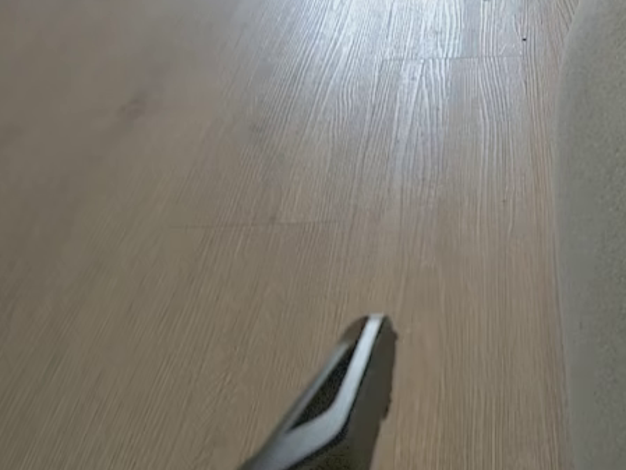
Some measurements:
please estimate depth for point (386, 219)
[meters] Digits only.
0.679
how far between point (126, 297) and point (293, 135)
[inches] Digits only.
9.8
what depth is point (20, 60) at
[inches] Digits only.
41.5
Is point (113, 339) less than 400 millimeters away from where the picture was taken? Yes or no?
No.
